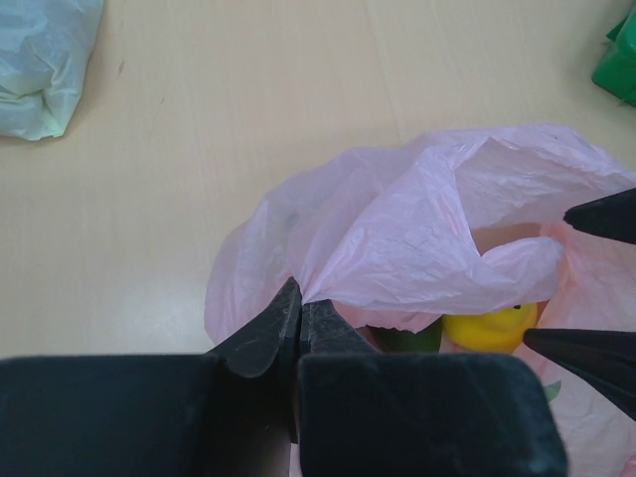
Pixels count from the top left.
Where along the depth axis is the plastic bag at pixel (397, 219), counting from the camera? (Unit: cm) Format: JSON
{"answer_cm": 15.6}
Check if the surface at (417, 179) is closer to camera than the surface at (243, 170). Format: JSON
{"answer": true}
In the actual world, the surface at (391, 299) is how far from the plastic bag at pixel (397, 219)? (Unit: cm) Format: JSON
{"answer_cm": 3.3}
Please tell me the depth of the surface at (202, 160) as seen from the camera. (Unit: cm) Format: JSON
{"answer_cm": 35.2}
